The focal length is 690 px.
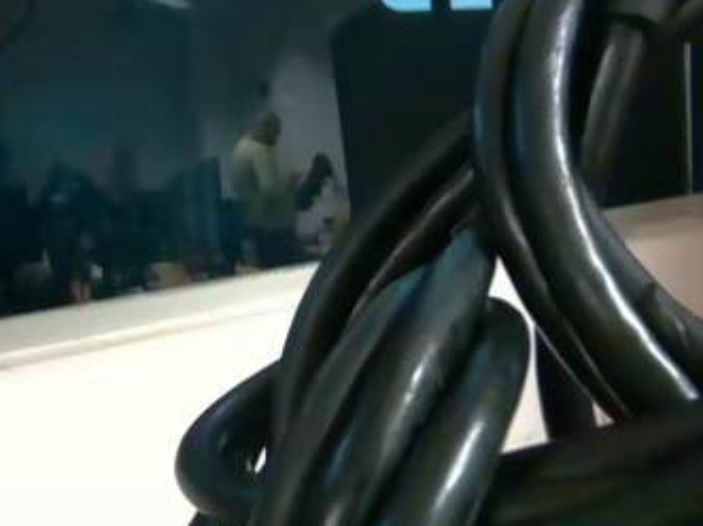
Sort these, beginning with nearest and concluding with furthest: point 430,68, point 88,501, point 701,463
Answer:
point 701,463 < point 88,501 < point 430,68

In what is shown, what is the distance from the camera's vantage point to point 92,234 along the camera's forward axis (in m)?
0.560

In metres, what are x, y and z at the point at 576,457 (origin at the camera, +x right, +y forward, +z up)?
(0.021, 0.066, -0.018)

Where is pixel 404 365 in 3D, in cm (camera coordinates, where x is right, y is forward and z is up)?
(0.5, 6.7, -1.0)

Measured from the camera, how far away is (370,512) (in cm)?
6.3

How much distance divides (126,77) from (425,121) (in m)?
0.289

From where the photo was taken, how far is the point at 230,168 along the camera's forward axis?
1.997ft

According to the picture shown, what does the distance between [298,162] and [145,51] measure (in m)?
0.163

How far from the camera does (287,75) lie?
62.6 centimetres

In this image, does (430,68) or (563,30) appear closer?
(563,30)

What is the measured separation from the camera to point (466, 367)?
0.227ft

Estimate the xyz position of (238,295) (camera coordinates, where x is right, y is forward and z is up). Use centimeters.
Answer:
(-9.9, 59.4, -2.9)

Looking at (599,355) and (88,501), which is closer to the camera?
(599,355)

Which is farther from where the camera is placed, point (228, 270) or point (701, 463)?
point (228, 270)

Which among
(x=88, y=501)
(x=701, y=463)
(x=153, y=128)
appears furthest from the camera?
(x=153, y=128)

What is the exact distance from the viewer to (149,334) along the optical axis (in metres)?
0.544

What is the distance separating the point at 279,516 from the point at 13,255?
1.778 feet

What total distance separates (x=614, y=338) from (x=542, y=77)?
2.8 centimetres

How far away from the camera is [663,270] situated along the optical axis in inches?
31.25

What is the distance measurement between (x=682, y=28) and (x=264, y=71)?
1.846 ft

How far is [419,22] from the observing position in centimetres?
68.0

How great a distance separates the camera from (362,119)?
0.661 meters
